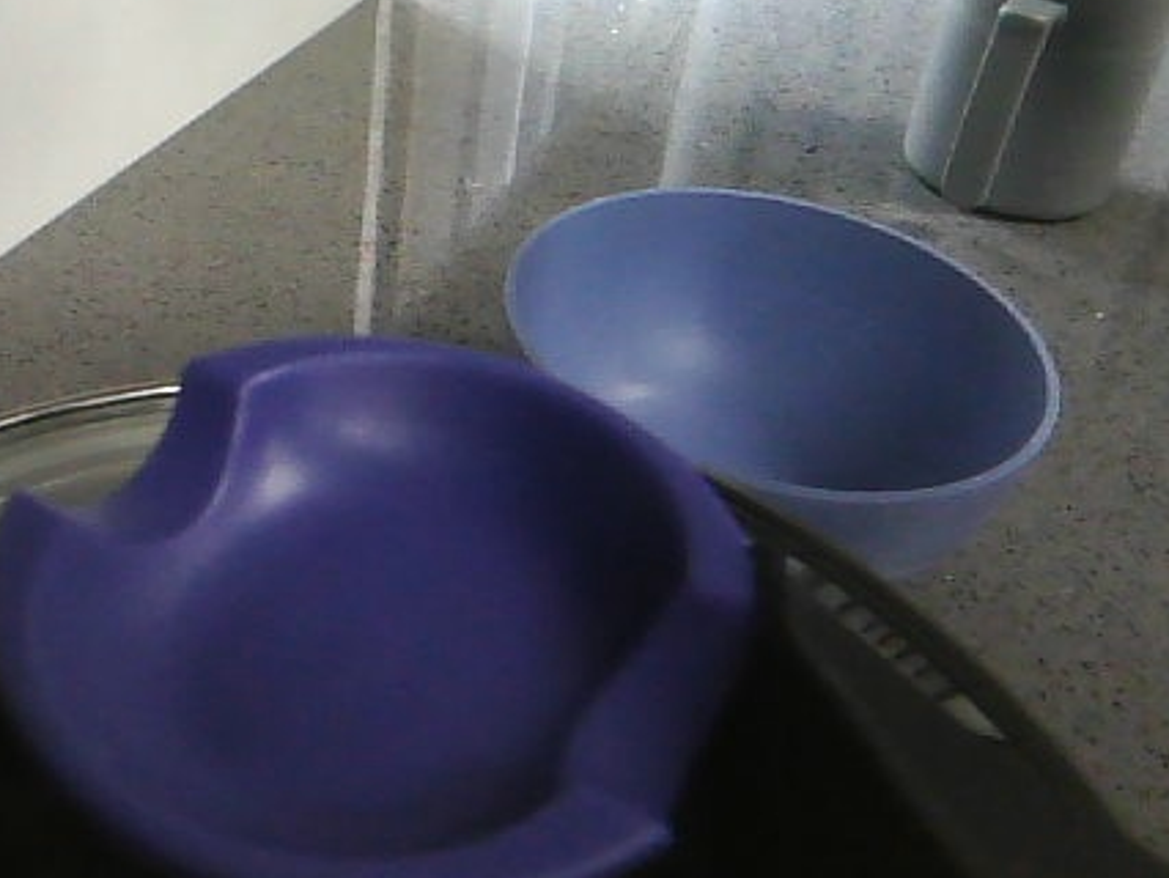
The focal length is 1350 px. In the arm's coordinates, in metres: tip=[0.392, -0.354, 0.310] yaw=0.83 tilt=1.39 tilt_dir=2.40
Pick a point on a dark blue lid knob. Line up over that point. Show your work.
Dark blue lid knob: pixel (371, 610)
Spot straight below the gripper: (381, 637)
Offset right in the image ≈ -0.002 m
Offset up in the image ≈ -0.006 m (measured parallel to the ground, though from here the point appears above the landing spot)
Image right, in the arm's axes = (cos(yaw), sin(yaw)) = (cos(0.83), sin(0.83)) = (0.675, 0.738)
Image up, in the arm's axes = (-sin(yaw), cos(yaw)) = (-0.738, 0.675)
Move = offset right × image right + offset up × image up = -0.002 × (0.675, 0.738) + (-0.006) × (-0.738, 0.675) = (0.003, -0.006) m
Goal = tip + move = (0.392, -0.354) + (0.003, -0.006) = (0.395, -0.360) m
Length of the move = √(0.003² + (-0.006)²) = 0.007 m
Lined up before moving (within 0.02 m)? 0.007 < 0.02, so yes
